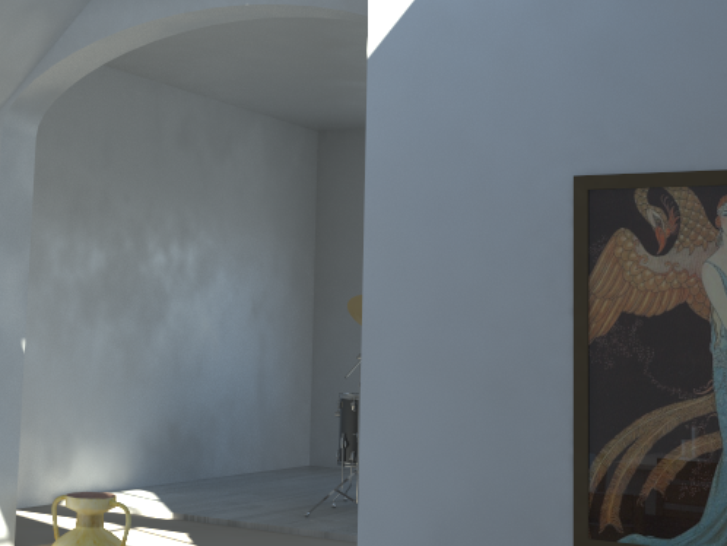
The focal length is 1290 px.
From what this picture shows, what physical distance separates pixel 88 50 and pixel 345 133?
528cm

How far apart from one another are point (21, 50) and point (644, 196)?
3.66 metres

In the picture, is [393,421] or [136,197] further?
[136,197]

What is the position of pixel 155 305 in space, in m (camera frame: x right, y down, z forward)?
(-1.52, 0.24, 9.40)

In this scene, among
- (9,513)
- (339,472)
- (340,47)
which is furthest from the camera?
(339,472)

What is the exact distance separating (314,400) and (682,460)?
26.1 ft

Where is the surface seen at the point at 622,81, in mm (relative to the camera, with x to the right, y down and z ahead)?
(729, -546, 3737)

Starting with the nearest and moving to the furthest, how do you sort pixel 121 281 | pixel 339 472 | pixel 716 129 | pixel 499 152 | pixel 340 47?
1. pixel 716 129
2. pixel 499 152
3. pixel 340 47
4. pixel 121 281
5. pixel 339 472

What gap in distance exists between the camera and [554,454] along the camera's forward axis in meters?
3.77

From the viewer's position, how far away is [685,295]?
363 cm

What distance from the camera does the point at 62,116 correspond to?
8.44m

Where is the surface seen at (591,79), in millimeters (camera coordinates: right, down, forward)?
(652, -557, 3777)

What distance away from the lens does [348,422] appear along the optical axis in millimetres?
8678

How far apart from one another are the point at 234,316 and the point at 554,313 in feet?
22.1

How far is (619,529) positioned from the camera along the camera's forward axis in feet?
12.1

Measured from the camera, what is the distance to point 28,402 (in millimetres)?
8177

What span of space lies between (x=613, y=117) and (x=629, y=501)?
106 cm

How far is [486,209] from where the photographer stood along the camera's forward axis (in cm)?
390

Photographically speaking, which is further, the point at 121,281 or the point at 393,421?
the point at 121,281

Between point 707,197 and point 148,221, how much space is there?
6223 millimetres

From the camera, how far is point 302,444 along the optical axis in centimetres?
1134

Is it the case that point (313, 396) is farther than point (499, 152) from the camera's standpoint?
Yes

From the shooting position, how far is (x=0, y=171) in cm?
649
